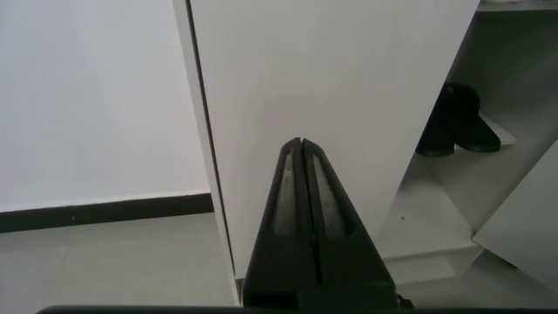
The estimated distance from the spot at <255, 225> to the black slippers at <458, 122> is 0.364 meters.
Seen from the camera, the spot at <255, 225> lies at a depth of 0.369 meters.
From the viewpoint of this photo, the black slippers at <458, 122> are 0.461 meters away.
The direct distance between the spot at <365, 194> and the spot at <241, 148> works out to 0.184 meters.
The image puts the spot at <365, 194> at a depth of 0.372 meters.
